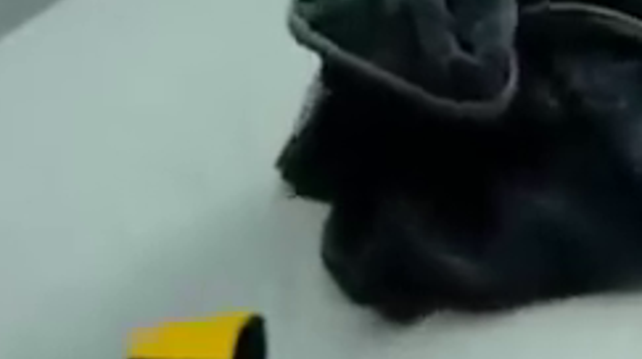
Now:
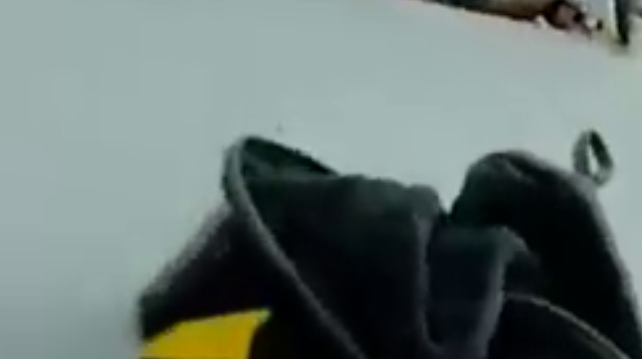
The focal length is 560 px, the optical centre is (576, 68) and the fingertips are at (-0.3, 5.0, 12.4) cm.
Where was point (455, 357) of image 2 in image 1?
[491, 59]
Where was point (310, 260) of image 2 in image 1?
[370, 44]
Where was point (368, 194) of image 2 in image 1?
out of view
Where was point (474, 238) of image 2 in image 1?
out of view
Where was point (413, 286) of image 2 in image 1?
[441, 21]
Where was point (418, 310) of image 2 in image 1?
[449, 36]
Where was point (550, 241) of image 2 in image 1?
out of view
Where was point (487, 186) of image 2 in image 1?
out of view
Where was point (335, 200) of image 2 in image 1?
[375, 0]
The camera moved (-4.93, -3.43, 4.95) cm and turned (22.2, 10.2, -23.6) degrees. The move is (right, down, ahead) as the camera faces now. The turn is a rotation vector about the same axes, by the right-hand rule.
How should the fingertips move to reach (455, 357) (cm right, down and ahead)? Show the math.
Match in image 1: (491, 59)
Lens distortion: too large to triangulate
Depth by eye ≈ 15.7 cm
Right of the camera ≈ -3.8 cm
Down from the camera ≈ 9.1 cm
From the fingertips = (right, down, depth) − fingertips = (-3.8, 9.1, 15.7) − (-0.3, 5.0, 12.4) = (-3.5, 4.1, 3.3) cm
Between the fingers? no
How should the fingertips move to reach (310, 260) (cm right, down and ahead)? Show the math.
Match in image 1: (370, 44)
Lens distortion: too large to triangulate
Depth by eye ≈ 16.8 cm
Right of the camera ≈ -9.1 cm
Down from the camera ≈ 6.6 cm
From the fingertips = (right, down, depth) − fingertips = (-9.1, 6.6, 16.8) − (-0.3, 5.0, 12.4) = (-8.8, 1.6, 4.4) cm
Between the fingers? no
